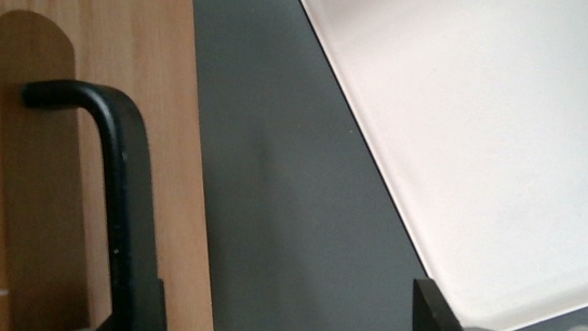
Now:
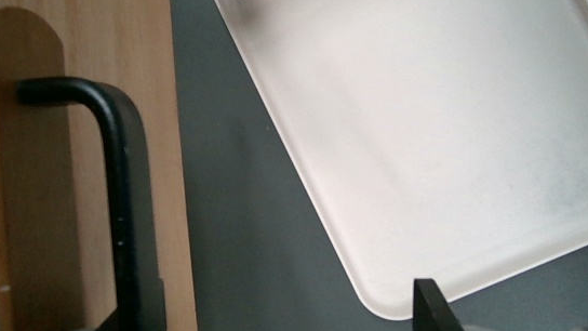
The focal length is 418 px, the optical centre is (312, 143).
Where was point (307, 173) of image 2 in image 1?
[392, 179]
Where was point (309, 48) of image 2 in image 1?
[398, 50]
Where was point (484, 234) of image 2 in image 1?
[583, 249]
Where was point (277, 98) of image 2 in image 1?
[362, 102]
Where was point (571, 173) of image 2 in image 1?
out of view
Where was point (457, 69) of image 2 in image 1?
[558, 75]
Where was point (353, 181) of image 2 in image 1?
[441, 188]
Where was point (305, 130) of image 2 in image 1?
[391, 134]
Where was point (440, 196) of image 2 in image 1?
[535, 207]
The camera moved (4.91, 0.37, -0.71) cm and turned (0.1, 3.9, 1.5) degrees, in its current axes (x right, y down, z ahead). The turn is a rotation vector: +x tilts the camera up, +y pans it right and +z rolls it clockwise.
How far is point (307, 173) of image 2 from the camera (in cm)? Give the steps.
Match in image 1: (392, 179)
Lens distortion: small
Without the rotation = (392, 179) rotated by (-0.1, -3.9, -1.5) degrees = (364, 178)
Disparity in x = 364 − 307 = 57 px
Pixels from centre = 364 − 312 = 52 px
Depth = (focal length × move right − pixels from centre × move ahead) ÷ disparity = (418 × 4.91 − 52 × (-0.71)) ÷ 57 = (2052.38 − (-36.92)) ÷ 57 = 2089.3 ÷ 57 = 36.7 cm
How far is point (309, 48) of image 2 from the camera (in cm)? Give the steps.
Match in image 1: (398, 50)
Lens distortion: small
Without the rotation = (398, 50) rotated by (-0.1, -3.9, -1.5) degrees = (366, 50)
Disparity in x = 366 − 309 = 57 px
Pixels from centre = 366 − 312 = 54 px
Depth = (focal length × move right − pixels from centre × move ahead) ÷ disparity = (418 × 4.91 − 54 × (-0.71)) ÷ 57 = (2052.38 − (-38.34)) ÷ 57 = 2090.72 ÷ 57 = 36.7 cm
